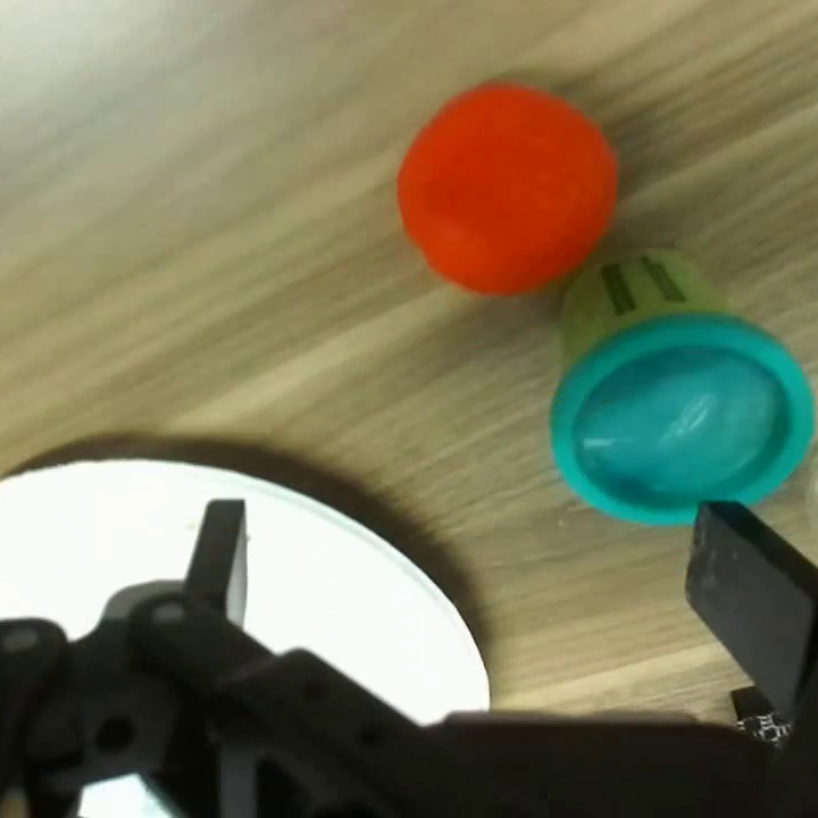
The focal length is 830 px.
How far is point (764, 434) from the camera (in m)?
0.18
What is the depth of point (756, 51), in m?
0.18
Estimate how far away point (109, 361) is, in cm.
25.2
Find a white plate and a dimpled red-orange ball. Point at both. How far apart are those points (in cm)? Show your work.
White plate: pixel (71, 532), depth: about 29.2 cm
Dimpled red-orange ball: pixel (506, 177), depth: about 16.3 cm
Difference across the image: about 15.1 cm
Depth difference = 29.2 - 16.3 = 12.9 cm
Distance = sqrt(difference across the image^2 + depth difference^2) = sqrt(15.1^2 + 12.9^2) = 19.9 cm
